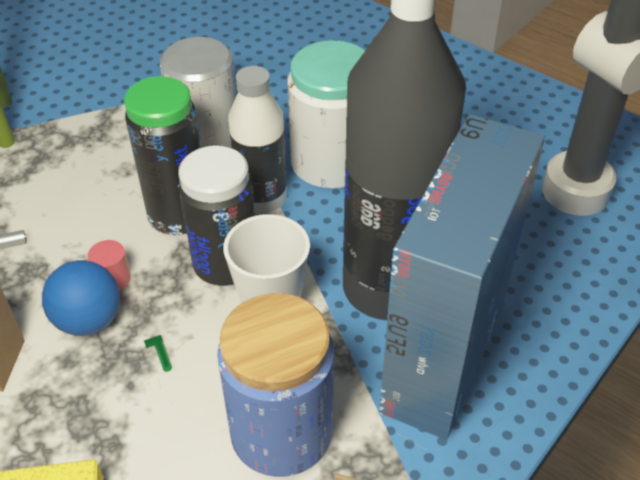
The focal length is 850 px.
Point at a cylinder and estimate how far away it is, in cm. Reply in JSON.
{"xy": [112, 260], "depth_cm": 77.0}
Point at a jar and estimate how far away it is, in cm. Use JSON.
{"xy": [277, 383], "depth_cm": 56.7}
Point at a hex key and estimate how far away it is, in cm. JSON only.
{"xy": [160, 351], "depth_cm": 73.7}
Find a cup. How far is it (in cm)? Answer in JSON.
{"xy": [267, 256], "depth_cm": 76.6}
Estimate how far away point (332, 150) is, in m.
0.84
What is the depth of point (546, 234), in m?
0.84
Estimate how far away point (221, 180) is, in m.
0.71
